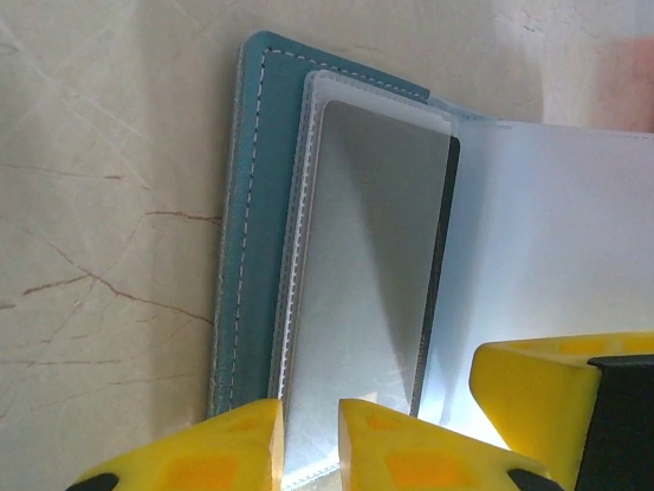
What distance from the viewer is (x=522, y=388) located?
11.5 cm

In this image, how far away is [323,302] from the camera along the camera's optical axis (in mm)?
107

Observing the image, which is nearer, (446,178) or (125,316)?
(125,316)

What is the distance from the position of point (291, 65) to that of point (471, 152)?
0.070m

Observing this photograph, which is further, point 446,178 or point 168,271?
point 446,178

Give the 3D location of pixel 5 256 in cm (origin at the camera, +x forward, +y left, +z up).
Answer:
(6.9, 4.9, -0.2)

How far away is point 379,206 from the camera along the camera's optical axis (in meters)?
0.113

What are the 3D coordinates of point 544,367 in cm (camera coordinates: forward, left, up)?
(10.8, -5.0, -2.8)

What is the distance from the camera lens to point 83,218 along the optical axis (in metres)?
0.076

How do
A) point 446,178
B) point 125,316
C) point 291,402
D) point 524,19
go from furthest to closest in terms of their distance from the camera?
1. point 524,19
2. point 446,178
3. point 291,402
4. point 125,316

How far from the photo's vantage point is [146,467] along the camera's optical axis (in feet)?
0.208

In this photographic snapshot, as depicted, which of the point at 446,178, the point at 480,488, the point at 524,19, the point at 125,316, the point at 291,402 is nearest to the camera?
the point at 480,488

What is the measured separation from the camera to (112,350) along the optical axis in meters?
0.082

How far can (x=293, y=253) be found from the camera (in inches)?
3.91

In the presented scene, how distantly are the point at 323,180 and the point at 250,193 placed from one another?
0.056 feet

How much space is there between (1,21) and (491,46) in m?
0.143

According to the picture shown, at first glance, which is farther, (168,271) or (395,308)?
(395,308)

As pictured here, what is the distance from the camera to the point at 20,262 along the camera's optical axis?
70 millimetres

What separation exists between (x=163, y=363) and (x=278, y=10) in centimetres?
7.6

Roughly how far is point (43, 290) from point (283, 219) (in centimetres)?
4.6

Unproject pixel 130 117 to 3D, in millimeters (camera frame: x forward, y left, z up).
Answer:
(79, 34, 22)

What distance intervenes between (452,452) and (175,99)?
7.5cm

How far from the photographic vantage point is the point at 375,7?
0.117 m
